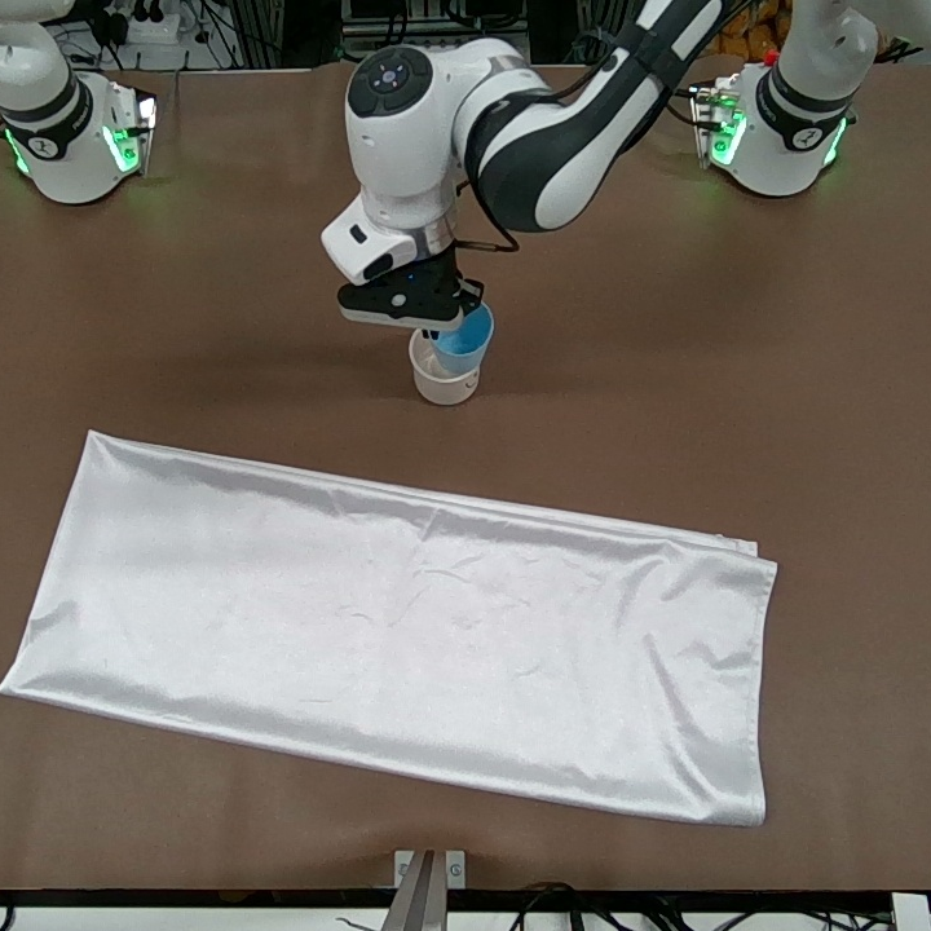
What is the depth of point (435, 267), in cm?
83.4
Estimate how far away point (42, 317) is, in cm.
121.4
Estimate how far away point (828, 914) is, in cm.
94.2
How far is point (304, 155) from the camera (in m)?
1.29
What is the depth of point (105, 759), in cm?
100.6
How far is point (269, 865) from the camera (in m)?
0.96
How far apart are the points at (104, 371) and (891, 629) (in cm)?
107.4
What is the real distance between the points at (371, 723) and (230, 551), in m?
0.28
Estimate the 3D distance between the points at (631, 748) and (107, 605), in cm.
65.8
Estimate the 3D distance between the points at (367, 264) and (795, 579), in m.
0.67
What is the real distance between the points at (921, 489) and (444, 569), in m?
0.62
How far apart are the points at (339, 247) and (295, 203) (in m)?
0.53
